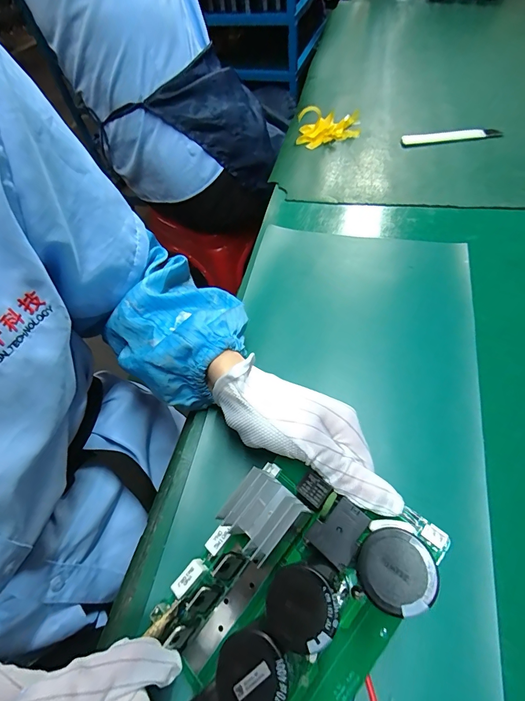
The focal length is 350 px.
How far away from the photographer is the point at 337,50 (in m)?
0.730

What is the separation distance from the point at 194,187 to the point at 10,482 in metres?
0.667

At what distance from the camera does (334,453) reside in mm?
213

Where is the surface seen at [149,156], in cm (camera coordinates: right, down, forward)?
(-22.2, -38.0, 68.9)

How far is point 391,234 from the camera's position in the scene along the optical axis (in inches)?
16.51

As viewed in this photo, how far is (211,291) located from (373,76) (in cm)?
75.0

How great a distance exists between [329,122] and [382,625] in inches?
23.41

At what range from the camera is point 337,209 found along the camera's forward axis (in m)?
0.449

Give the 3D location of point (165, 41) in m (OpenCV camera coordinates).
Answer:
(-0.162, -0.517, 0.589)

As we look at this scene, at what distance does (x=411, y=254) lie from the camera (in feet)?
1.298

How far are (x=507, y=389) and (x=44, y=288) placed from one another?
1.230 ft

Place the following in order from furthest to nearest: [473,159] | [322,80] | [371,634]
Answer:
[322,80]
[473,159]
[371,634]

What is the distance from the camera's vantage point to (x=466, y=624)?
21.1 cm

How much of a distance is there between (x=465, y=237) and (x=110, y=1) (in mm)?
635

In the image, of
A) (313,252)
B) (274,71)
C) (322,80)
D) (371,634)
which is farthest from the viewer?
(274,71)

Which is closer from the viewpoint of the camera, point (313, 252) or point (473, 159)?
point (313, 252)

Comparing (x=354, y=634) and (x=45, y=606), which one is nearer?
(x=354, y=634)

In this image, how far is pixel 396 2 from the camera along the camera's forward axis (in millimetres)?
899

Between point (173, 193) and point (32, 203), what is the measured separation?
1.948 ft

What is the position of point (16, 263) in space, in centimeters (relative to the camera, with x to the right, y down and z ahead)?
(-13.4, -4.7, 19.1)

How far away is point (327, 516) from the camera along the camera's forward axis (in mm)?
204

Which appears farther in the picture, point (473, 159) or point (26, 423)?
point (473, 159)

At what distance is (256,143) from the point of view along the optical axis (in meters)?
0.700
